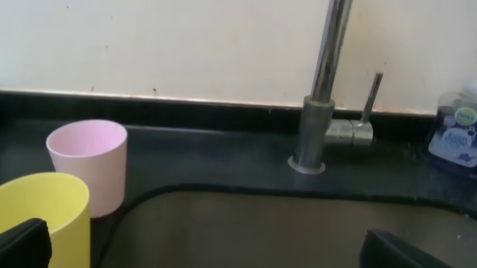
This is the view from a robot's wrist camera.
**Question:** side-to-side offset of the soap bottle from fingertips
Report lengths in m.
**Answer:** Right 0.300 m.

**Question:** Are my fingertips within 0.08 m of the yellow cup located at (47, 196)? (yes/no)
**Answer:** No.

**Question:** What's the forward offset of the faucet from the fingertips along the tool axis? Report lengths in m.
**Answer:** About 0.258 m.

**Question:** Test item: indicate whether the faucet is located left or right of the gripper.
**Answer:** Right.

